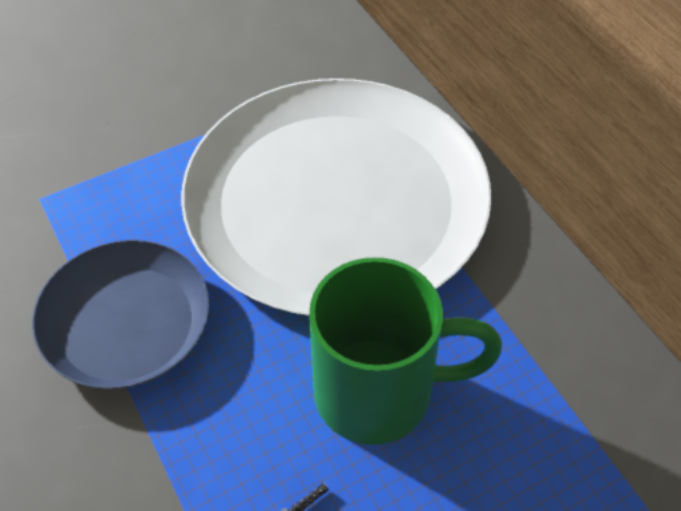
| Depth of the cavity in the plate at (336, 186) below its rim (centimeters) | 1.5 |
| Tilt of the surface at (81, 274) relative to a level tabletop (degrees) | 44 |
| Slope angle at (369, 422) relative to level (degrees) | 90 |
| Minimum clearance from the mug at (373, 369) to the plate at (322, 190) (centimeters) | 0.9 |
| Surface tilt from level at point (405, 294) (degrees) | 90 |
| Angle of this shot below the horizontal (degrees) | 54 |
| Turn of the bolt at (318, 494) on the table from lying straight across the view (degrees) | 39 |
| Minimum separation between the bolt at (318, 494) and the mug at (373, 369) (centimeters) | 3.2 |
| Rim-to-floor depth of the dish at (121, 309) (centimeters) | 1.5 |
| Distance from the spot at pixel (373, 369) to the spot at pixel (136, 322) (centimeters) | 18.8 |
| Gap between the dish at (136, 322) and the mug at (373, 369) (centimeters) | 7.3 |
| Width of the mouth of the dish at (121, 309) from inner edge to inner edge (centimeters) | 10.7 |
